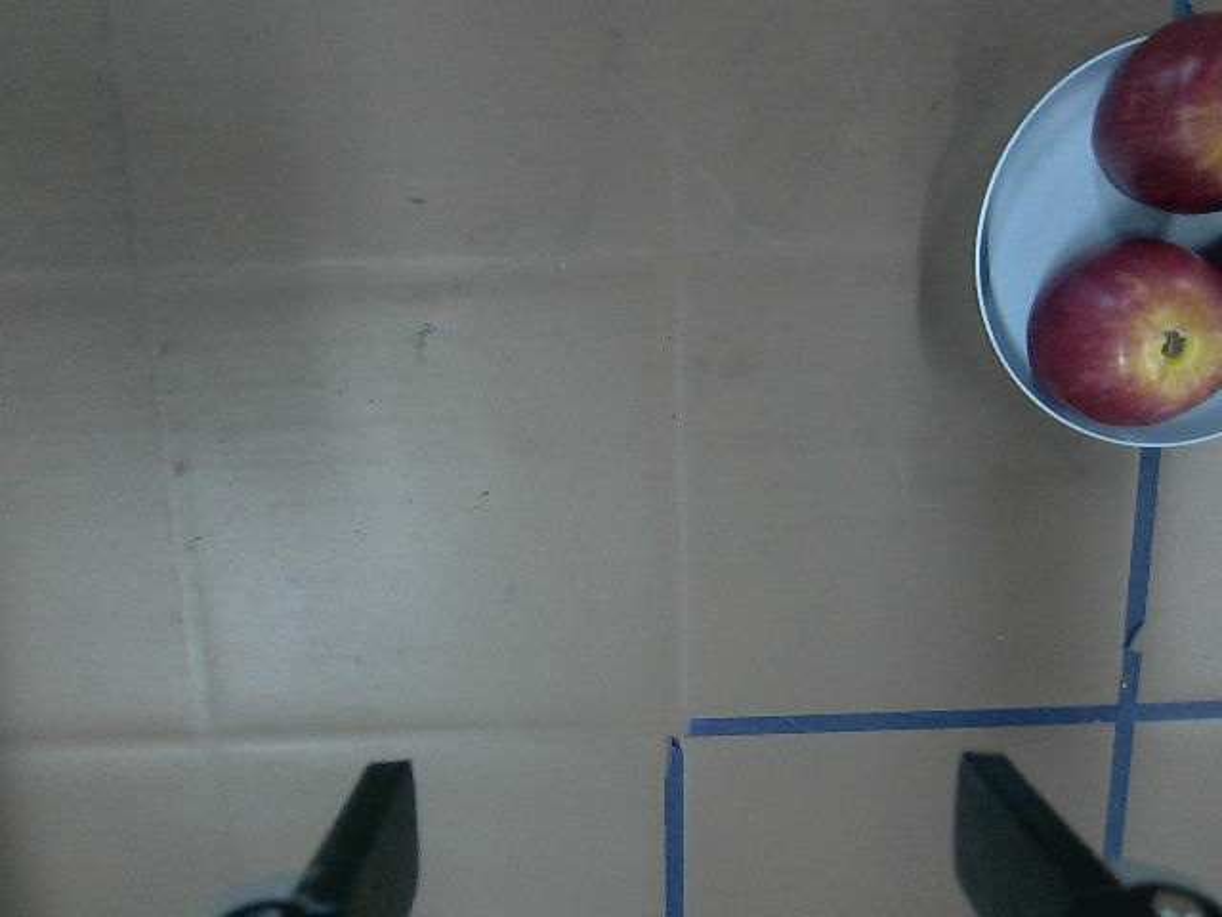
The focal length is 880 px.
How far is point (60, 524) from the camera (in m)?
0.436
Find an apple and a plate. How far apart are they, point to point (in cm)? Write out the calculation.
Apple: at (1121, 325), depth ≈ 35.6 cm
Plate: at (1054, 209), depth ≈ 40.4 cm
Gap in the image plane ≈ 6.1 cm
Depth gap = 40.4 − 35.6 = 4.8 cm
Straight-line distance = √(gap in the image plane² + depth gap²) = √(6.1² + 4.8²) = 7.8 cm
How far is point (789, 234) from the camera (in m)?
0.413
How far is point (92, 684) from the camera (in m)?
0.453
